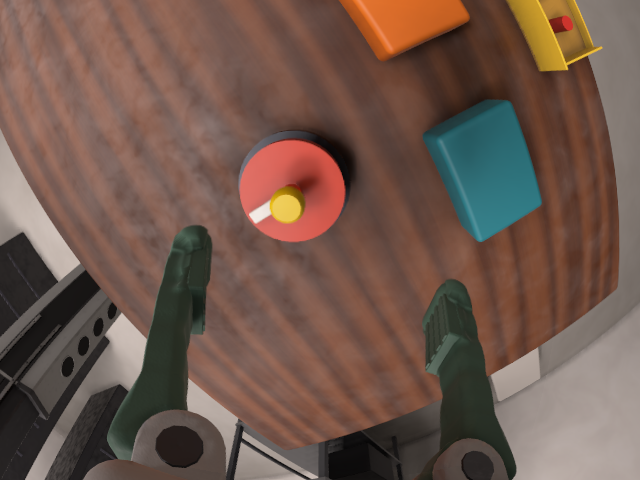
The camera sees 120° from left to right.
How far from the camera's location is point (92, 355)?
4.219 ft

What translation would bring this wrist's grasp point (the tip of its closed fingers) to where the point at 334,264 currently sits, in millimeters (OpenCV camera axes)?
(14, 10, 214)

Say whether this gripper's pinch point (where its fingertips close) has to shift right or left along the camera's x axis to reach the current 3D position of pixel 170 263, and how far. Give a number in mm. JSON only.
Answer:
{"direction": "left", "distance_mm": 56}

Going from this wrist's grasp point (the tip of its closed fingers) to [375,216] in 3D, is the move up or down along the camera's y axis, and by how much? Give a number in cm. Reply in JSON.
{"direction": "up", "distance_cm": 4.3}

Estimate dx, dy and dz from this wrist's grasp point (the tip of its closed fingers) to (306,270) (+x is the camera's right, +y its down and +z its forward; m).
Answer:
(-0.018, 0.017, 0.217)

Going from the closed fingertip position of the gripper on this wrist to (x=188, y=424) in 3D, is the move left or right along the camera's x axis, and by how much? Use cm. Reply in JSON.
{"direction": "left", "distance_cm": 2.8}

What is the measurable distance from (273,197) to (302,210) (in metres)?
0.025

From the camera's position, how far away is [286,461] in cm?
197.7

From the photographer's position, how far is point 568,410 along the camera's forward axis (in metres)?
1.293

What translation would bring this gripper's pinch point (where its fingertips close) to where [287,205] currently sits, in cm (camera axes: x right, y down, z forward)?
(-2.7, -4.5, 9.8)

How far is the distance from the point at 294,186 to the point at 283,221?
0.041m

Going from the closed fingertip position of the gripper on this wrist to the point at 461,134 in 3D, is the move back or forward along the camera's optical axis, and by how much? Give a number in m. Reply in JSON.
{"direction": "forward", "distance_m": 0.104}

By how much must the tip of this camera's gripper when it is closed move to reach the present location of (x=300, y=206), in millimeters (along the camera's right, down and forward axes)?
(-17, -44, 98)

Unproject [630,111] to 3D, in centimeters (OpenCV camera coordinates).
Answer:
(158.5, -65.6, 87.9)

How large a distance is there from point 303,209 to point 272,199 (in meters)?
0.025

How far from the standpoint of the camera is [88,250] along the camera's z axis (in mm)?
343

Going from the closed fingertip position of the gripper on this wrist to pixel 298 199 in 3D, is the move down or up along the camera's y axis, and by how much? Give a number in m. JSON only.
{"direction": "up", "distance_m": 0.049}

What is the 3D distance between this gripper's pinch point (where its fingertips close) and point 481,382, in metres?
0.078

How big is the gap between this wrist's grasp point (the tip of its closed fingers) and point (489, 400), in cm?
8.4

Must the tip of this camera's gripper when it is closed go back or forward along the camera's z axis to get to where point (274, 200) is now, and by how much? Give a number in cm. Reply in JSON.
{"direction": "forward", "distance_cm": 9.7}
